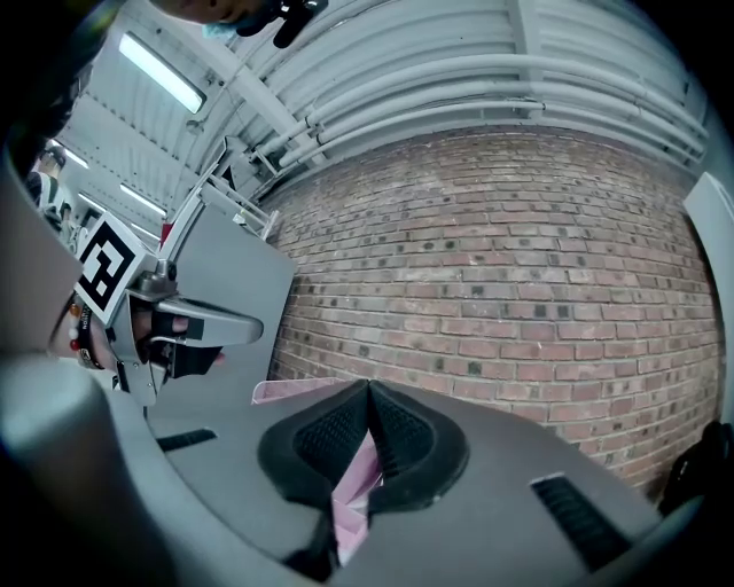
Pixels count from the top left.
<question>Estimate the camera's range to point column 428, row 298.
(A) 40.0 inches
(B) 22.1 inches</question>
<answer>B</answer>
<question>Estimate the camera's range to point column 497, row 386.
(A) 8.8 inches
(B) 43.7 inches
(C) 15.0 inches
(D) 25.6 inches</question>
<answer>C</answer>
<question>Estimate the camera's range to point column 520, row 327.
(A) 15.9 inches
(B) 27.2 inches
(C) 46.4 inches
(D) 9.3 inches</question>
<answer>A</answer>
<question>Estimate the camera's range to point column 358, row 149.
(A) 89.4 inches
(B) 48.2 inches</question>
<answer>B</answer>
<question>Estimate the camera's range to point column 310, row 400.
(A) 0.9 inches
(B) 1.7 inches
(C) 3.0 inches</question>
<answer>C</answer>
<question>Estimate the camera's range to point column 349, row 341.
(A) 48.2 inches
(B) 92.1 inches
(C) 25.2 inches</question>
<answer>C</answer>
